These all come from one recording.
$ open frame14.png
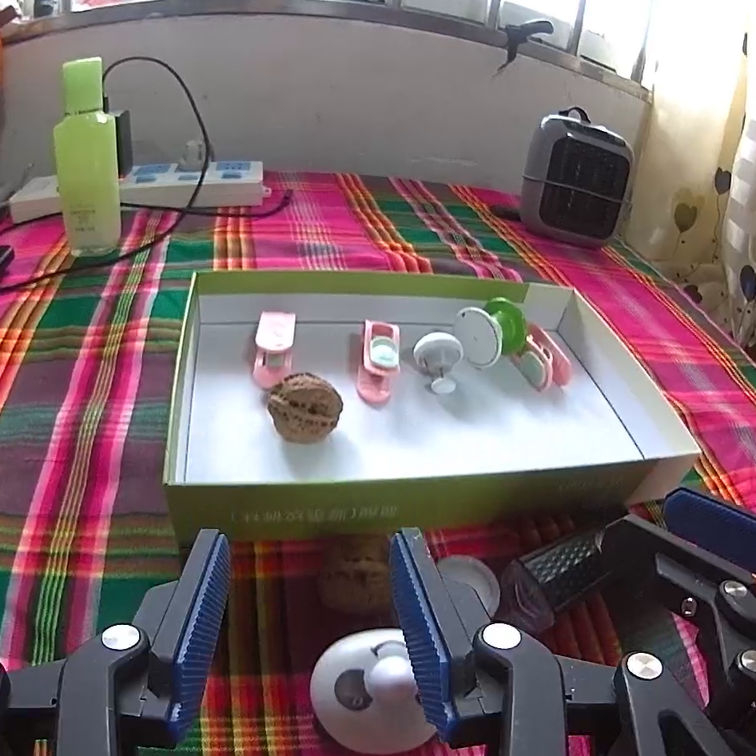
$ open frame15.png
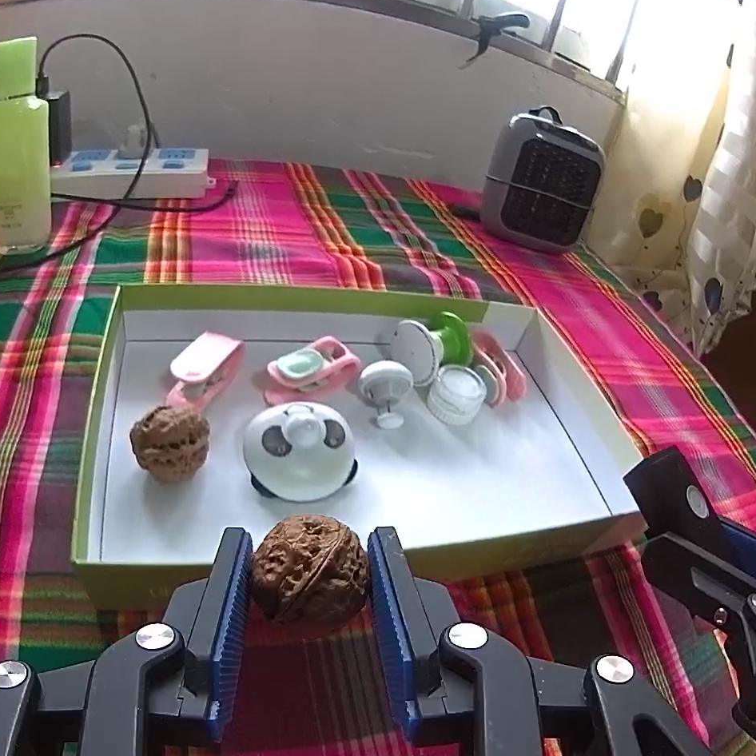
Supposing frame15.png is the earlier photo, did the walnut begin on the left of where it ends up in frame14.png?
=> Yes
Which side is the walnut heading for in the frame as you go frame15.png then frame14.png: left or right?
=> Right
